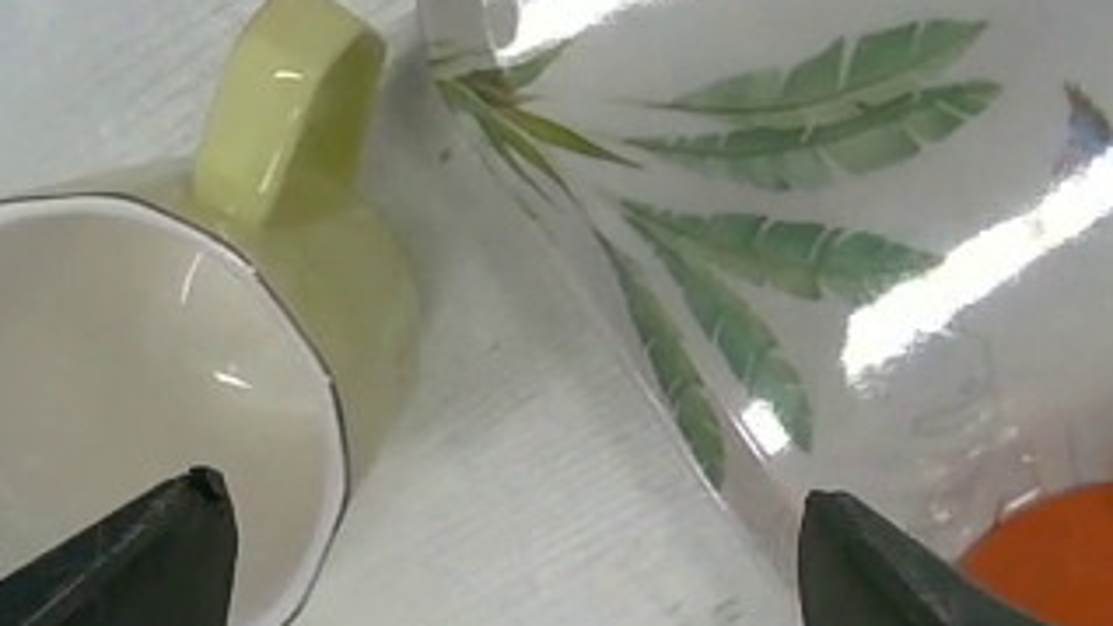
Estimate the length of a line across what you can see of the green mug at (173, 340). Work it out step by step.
Real size ≈ 7.0 cm
Edge pixels: (67, 188), (324, 555)
Apparent size = √((324 - 67)² + (555 - 188)²) = 448 px
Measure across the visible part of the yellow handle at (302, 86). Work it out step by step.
Real size ≈ 3.8 cm
Edge pixels: (259, 225), (329, 2)
Apparent size = √((329 - 259)² + (225 - 2)²) = 234 px
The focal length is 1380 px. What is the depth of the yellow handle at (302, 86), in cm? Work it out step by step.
Depth = focal length · real size / apparent size = 1380 · 3.8 / 234 = 22.4 cm
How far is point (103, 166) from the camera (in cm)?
32.7
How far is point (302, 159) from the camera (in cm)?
22.9
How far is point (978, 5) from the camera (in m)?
0.29
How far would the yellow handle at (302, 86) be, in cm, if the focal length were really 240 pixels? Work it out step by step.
Depth = focal length · real size / apparent size = 240 · 3.8 / 234 = 3.9 cm
